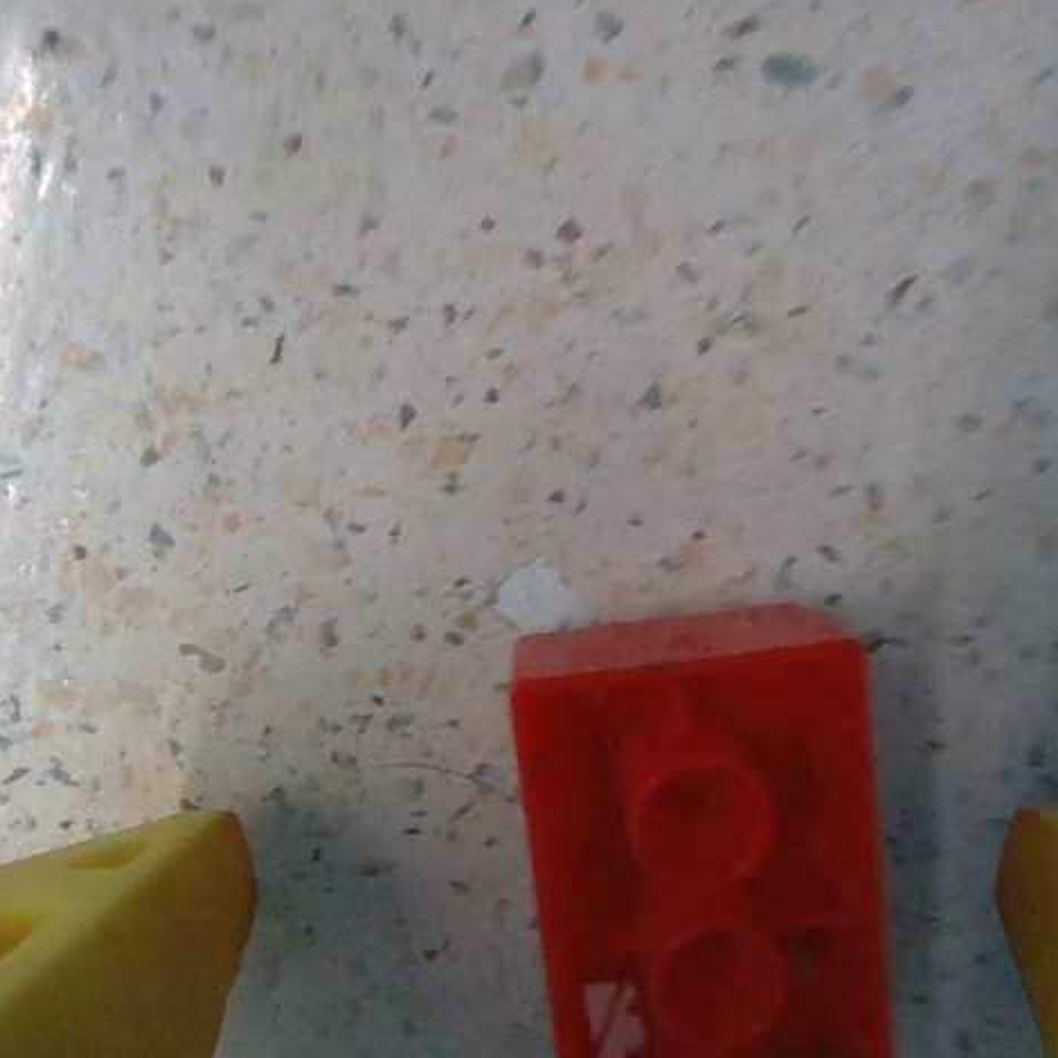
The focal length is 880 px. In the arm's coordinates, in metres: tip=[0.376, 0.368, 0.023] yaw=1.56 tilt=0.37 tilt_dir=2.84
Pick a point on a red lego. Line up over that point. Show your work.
Red lego: at (703, 843)
Spot straight below the gripper: (624, 854)
Error right in the image: about 0.006 m
Error up in the image: about 0.007 m
Image right, in the arm's axes = (cos(yaw), sin(yaw)) = (cos(1.56), sin(1.56)) = (0.011, 1.000)
Image up, in the arm's axes = (-sin(yaw), cos(yaw)) = (-1.000, 0.011)
Move = error right * image right + error up * image up = 0.006 * (0.011, 1.000) + 0.007 * (-1.000, 0.011) = (-0.007, 0.006) m
Goal = tip + move = (0.376, 0.368) + (-0.007, 0.006) = (0.369, 0.374) m
Length of the move = sqrt((-0.007)^2 + 0.006^2) = 0.009 m
Lined up before the move (within 0.02 m)? 0.009 < 0.02, so yes
